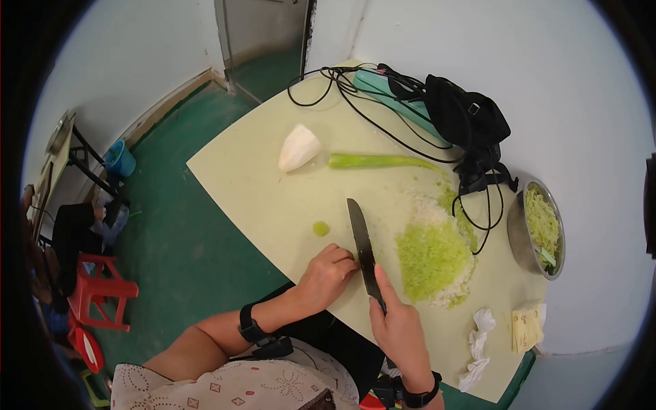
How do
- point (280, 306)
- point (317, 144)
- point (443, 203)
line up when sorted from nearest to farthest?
point (280, 306) → point (317, 144) → point (443, 203)

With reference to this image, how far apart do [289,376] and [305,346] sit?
7.89 inches

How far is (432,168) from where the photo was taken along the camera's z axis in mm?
449

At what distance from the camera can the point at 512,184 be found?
505 millimetres

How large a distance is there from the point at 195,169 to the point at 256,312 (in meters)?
0.297

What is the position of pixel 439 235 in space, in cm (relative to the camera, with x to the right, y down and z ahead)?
(17.7, 5.2, 35.1)

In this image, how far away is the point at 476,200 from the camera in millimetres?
451

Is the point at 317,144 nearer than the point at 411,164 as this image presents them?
Yes

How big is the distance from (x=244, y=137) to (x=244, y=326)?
0.354 meters

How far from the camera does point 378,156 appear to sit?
1.359ft

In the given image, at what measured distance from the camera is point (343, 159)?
389 mm

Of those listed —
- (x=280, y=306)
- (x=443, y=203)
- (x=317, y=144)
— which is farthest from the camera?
(x=443, y=203)

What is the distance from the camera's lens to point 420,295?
0.334 m

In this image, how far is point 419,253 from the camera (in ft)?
1.156

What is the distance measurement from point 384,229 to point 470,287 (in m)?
0.235

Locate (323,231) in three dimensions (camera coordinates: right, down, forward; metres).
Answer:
(-0.030, 0.042, 0.353)

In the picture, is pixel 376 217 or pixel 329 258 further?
pixel 376 217

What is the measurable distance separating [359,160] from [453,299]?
335mm

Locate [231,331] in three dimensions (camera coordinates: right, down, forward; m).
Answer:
(-0.171, 0.194, 0.250)

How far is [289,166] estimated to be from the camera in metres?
0.362

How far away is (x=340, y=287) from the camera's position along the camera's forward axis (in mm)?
285

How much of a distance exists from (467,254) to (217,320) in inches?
17.70
